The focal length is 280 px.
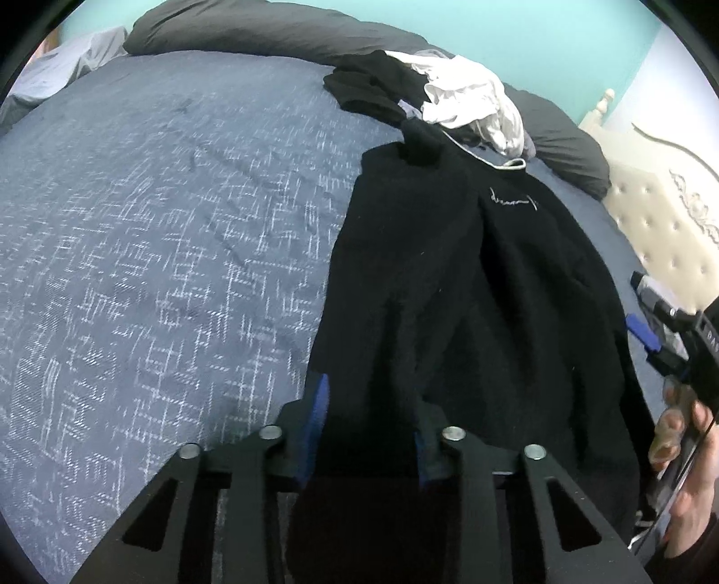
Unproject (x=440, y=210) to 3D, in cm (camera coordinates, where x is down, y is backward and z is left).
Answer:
(-7.0, -18.5, -5.9)

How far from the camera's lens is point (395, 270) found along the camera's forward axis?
15.6 cm

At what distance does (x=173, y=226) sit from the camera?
0.441ft

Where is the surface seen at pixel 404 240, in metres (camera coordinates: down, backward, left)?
(-0.042, -0.169, -0.029)

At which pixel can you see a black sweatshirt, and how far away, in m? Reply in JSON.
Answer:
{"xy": [485, 279], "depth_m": 0.194}

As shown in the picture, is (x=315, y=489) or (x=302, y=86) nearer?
(x=315, y=489)

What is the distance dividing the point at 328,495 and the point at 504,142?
711mm

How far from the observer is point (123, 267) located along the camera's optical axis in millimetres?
110

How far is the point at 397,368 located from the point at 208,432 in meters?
0.09

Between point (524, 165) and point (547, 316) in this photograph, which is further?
point (524, 165)

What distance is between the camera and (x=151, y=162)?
15.3cm

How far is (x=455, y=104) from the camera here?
16.38 inches

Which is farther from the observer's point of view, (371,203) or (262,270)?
(371,203)

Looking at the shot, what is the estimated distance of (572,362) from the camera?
7.34 inches

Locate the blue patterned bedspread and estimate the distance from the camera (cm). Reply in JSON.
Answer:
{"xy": [171, 234], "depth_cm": 13.2}

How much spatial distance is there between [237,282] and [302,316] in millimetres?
39

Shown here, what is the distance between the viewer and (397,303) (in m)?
0.14

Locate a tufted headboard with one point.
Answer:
[661, 225]

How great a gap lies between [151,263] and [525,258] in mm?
301

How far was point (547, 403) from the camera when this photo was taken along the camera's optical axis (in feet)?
0.51
